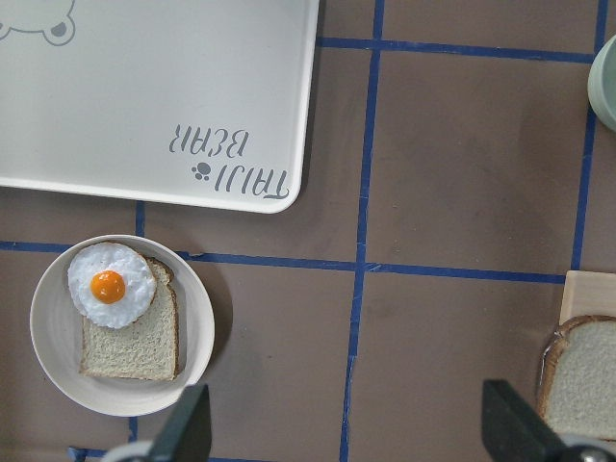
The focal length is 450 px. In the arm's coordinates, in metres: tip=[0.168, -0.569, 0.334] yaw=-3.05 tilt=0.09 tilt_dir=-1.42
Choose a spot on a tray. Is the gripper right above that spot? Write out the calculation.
Tray: pixel (159, 101)
Where the gripper would land: (324, 275)
Error right in the picture ≈ -0.170 m
Error up in the picture ≈ 0.191 m
Picture right, in the arm's axes = (cos(yaw), sin(yaw)) = (cos(-3.05), sin(-3.05)) = (-0.996, -0.091)
Picture up, in the arm's axes = (-sin(yaw), cos(yaw)) = (0.091, -0.996)
Move = error right × picture right + error up × picture up = -0.170 × (-0.996, -0.091) + 0.191 × (0.091, -0.996) = (0.187, -0.175) m
New position = tip + move = (0.168, -0.569) + (0.187, -0.175) = (0.355, -0.744) m
Distance to move = √(0.187² + (-0.175)²) = 0.256 m
Lined up (within 0.02 m)? 0.256 ≥ 0.02, so no
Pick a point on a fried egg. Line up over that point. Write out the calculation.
Fried egg: pixel (112, 283)
Where the gripper would land: (324, 275)
Error right in the picture ≈ -0.219 m
Error up in the picture ≈ 0.001 m
Picture right, in the arm's axes = (cos(yaw), sin(yaw)) = (cos(-3.05), sin(-3.05)) = (-0.996, -0.091)
Picture up, in the arm's axes = (-sin(yaw), cos(yaw)) = (0.091, -0.996)
Move = error right × picture right + error up × picture up = -0.219 × (-0.996, -0.091) + 0.001 × (0.091, -0.996) = (0.218, 0.019) m
New position = tip + move = (0.168, -0.569) + (0.218, 0.019) = (0.386, -0.550) m
Distance to move = √(0.218² + 0.019²) = 0.219 m
Lined up before the move (within 0.02 m)? 0.219 ≥ 0.02, so no
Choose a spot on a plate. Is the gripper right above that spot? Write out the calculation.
Plate: pixel (54, 315)
Where the gripper would land: (324, 275)
Error right in the picture ≈ -0.297 m
Error up in the picture ≈ -0.036 m
Picture right, in the arm's axes = (cos(yaw), sin(yaw)) = (cos(-3.05), sin(-3.05)) = (-0.996, -0.091)
Picture up, in the arm's axes = (-sin(yaw), cos(yaw)) = (0.091, -0.996)
Move = error right × picture right + error up × picture up = -0.297 × (-0.996, -0.091) + (-0.036) × (0.091, -0.996) = (0.293, 0.063) m
New position = tip + move = (0.168, -0.569) + (0.293, 0.063) = (0.461, -0.506) m
Distance to move = √(0.293² + 0.063²) = 0.300 m
Lined up (within 0.02 m)? 0.300 ≥ 0.02, so no
